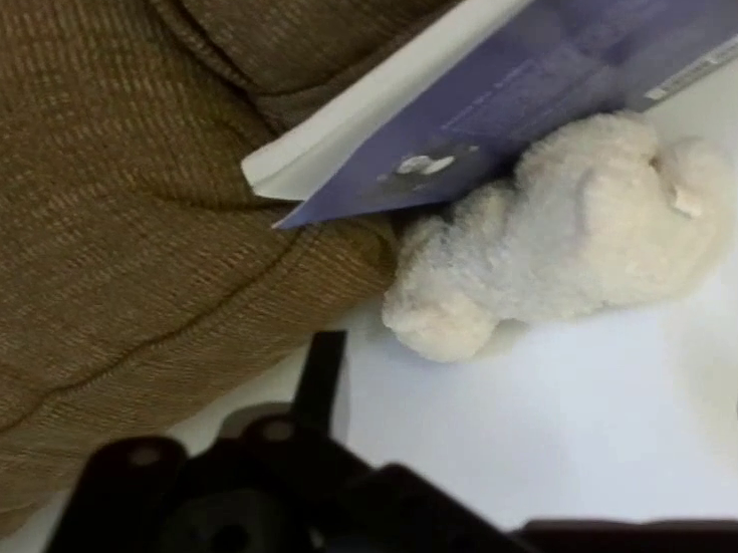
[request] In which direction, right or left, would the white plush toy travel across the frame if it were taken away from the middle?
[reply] right
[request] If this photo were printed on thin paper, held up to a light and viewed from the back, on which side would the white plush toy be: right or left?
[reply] left
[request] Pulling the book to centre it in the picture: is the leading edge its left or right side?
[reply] left
